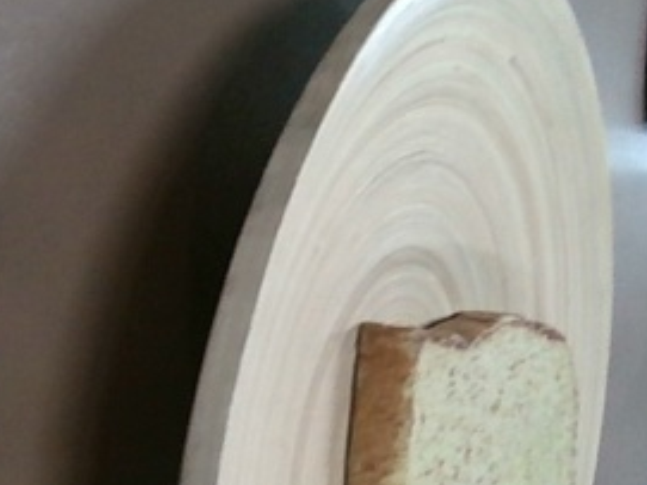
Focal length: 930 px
more remote of the bread located at column 469, row 476 and pixel column 299, row 80 - The bread located at column 469, row 476
direct distance pixel column 285, row 20–pixel column 208, row 285 - 76 mm
far object the plate located at column 445, row 213 vs pixel column 17, row 87 - The plate located at column 445, row 213
